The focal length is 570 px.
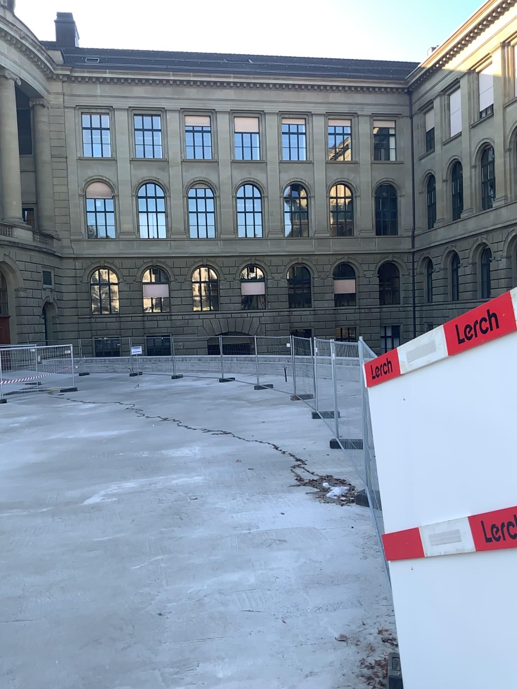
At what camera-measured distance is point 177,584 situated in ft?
16.2

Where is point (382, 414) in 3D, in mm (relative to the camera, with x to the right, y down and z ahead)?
(726, 451, 3326)

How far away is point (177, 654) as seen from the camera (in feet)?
13.1

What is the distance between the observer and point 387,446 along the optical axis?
3.31 metres

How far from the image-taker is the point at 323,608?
449 cm

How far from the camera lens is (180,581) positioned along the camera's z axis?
4.98m

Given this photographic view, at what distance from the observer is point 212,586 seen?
16.0 feet

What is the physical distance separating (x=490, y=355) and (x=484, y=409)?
0.76ft

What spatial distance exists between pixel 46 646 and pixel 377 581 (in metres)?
2.67

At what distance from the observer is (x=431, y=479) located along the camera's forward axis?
2.82 meters

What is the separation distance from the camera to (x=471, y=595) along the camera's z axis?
2.48 metres

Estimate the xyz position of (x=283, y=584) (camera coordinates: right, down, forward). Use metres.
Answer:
(0.22, 2.10, 4.87)

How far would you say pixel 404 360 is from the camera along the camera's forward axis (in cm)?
297

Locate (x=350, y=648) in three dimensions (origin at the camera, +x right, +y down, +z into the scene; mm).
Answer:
(645, 2170, 3984)
